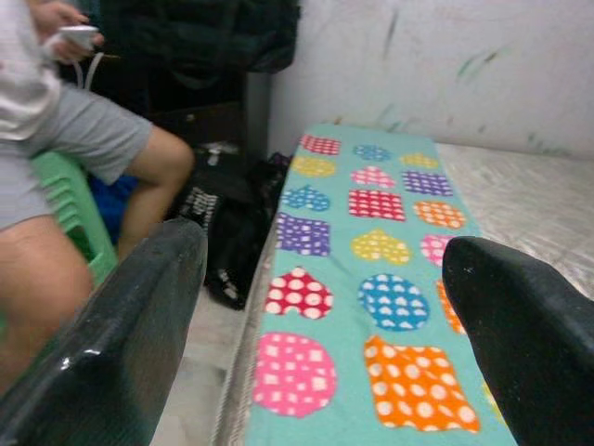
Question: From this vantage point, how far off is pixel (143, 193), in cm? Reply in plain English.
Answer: Estimated at 96.3cm.

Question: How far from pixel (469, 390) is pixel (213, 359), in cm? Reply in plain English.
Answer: 66.5cm or so.

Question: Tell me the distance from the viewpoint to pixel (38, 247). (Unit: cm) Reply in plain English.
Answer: Estimated at 54.3cm.

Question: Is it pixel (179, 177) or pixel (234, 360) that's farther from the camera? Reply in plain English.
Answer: Probably pixel (179, 177).

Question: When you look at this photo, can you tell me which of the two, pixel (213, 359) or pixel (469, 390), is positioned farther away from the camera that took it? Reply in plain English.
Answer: Pixel (213, 359), I'd say.

